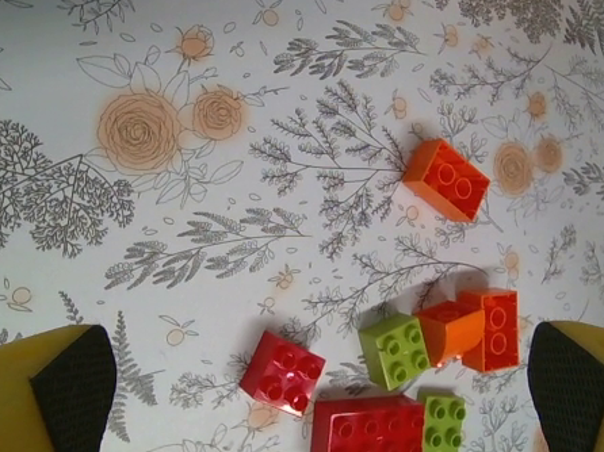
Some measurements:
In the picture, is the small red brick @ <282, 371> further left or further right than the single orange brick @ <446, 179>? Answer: Left.
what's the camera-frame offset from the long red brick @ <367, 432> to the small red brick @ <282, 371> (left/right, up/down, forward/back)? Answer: Left by 4.5 cm, up by 4.0 cm and back by 1.7 cm.
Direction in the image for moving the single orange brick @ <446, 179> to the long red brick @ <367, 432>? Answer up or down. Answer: Down.
